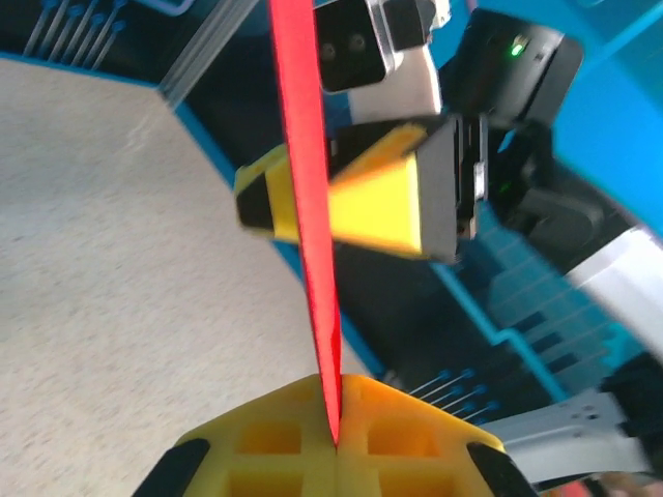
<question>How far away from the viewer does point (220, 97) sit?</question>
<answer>Looks like 83.2cm.</answer>
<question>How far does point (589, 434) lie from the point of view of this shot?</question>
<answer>Point (589, 434) sits about 36.7cm away.</answer>
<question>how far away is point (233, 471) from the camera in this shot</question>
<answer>About 5.7cm from the camera.</answer>
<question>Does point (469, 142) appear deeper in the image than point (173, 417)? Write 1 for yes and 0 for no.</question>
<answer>0</answer>
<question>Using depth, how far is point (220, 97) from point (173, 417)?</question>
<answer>Close to 64.3cm.</answer>
